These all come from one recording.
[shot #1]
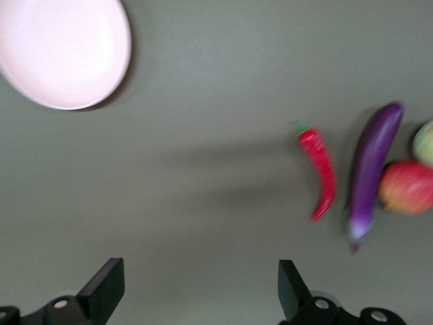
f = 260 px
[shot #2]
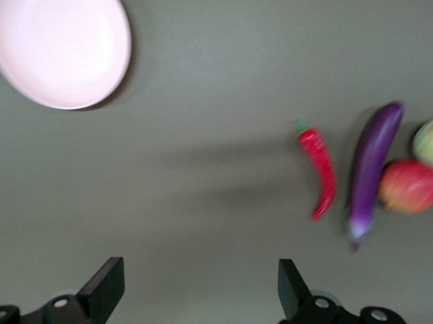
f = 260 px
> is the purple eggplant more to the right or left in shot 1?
Right.
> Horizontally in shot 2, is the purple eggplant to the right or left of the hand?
Right.
